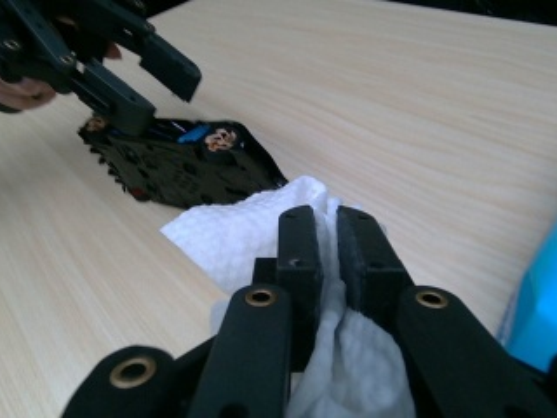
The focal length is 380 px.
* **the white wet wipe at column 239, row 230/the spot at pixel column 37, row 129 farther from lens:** the spot at pixel column 37, row 129
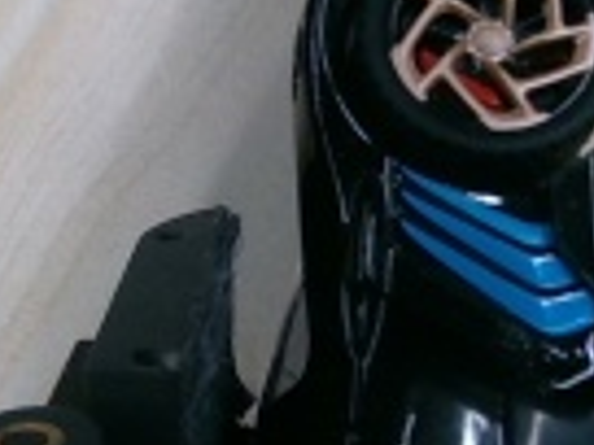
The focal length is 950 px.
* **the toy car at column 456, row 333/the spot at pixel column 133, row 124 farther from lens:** the spot at pixel column 133, row 124
